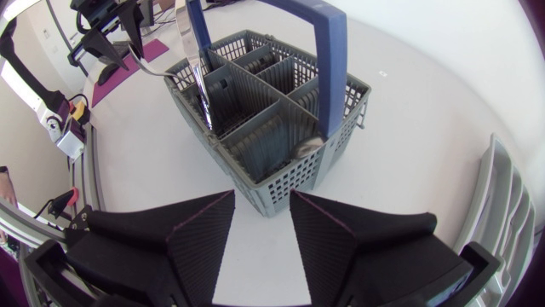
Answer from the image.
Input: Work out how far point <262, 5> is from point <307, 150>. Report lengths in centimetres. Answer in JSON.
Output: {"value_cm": 83.8}
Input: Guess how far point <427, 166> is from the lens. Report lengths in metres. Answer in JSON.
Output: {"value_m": 0.226}
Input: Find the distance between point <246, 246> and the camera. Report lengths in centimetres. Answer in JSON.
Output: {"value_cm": 20.9}
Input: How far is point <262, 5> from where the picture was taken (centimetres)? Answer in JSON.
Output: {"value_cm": 70.2}
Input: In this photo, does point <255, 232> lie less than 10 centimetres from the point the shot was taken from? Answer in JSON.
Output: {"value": false}
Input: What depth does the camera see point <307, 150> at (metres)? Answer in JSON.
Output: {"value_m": 0.138}
